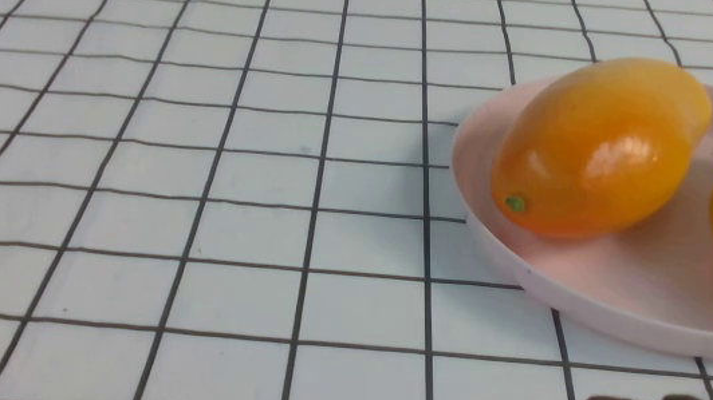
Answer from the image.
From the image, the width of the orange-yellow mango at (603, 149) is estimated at 6.6 cm.
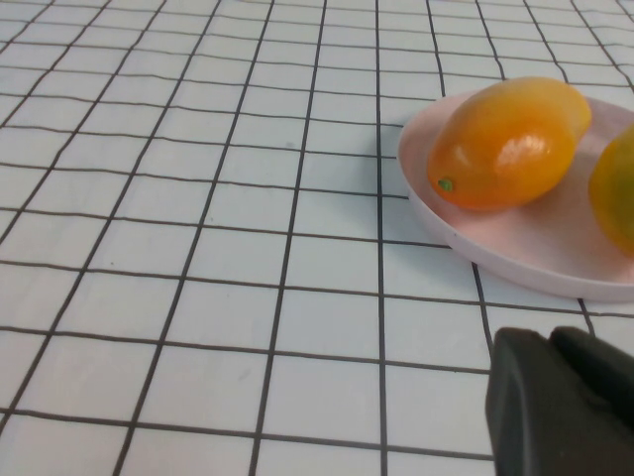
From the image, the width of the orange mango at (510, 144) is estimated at 6.5 cm.
